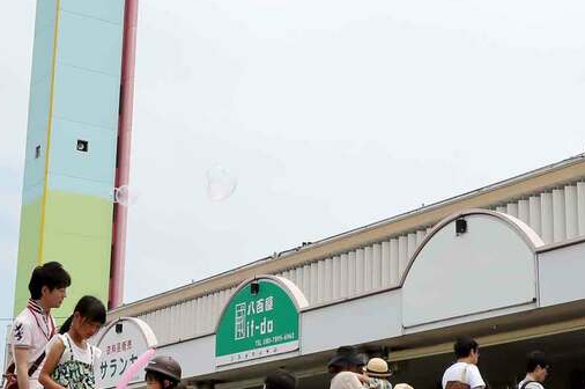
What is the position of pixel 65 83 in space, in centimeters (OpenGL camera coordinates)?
(-656, 319, -3146)

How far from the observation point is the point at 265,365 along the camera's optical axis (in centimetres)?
1611

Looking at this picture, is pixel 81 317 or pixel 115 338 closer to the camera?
pixel 81 317

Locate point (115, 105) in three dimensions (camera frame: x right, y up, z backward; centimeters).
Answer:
(-532, 265, -3253)

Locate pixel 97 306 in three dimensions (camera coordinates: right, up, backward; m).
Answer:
(-1.19, -0.69, -6.58)

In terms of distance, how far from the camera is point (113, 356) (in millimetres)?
20691

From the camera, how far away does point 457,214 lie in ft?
42.1

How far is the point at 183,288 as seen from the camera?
20.5 metres

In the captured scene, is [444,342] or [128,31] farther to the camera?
[128,31]

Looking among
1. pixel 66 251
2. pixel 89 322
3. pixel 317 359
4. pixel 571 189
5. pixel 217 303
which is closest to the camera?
pixel 89 322

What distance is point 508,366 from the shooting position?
15.7 meters

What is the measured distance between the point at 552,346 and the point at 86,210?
19381mm

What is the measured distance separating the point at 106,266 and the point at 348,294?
1664cm

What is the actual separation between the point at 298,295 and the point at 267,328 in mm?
777

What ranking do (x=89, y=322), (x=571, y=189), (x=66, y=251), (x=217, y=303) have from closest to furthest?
(x=89, y=322), (x=571, y=189), (x=217, y=303), (x=66, y=251)

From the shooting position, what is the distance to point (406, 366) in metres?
15.2

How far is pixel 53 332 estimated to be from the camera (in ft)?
22.9

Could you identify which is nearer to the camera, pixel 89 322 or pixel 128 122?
pixel 89 322

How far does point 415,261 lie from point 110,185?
19.9m

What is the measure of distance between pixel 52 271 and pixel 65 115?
993 inches

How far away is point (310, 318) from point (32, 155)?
60.8 feet

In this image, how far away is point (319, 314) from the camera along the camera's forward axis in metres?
14.9

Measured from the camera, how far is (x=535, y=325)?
12716 millimetres
